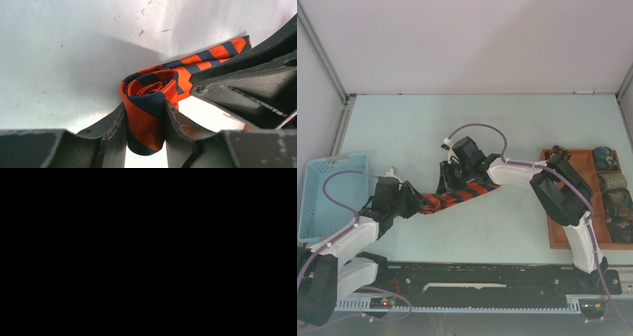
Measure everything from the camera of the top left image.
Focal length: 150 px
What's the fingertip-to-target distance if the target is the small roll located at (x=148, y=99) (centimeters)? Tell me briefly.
Distance from the claw tips to the small roll located at (x=148, y=99) is estimated at 4.2cm.
